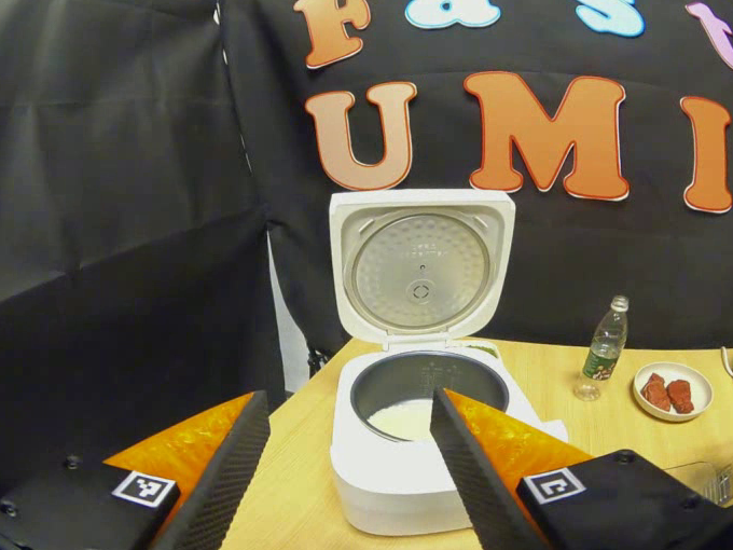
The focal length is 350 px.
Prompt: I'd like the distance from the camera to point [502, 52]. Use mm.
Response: approx. 551 mm

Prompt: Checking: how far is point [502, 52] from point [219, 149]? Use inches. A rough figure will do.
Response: approx. 31 in

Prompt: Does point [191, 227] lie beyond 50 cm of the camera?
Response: yep

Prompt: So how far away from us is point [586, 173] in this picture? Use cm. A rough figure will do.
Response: approx. 58 cm

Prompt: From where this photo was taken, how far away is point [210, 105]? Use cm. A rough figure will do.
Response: approx. 82 cm

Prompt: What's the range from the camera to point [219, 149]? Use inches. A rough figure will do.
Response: approx. 34 in

